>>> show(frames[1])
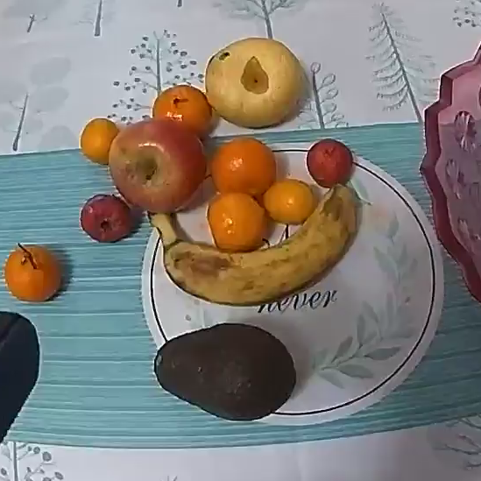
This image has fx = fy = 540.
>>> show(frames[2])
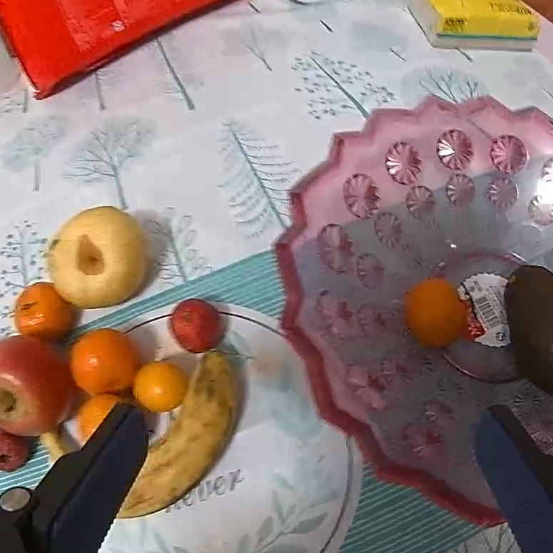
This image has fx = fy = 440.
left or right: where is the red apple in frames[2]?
Left.

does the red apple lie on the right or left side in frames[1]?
Left.

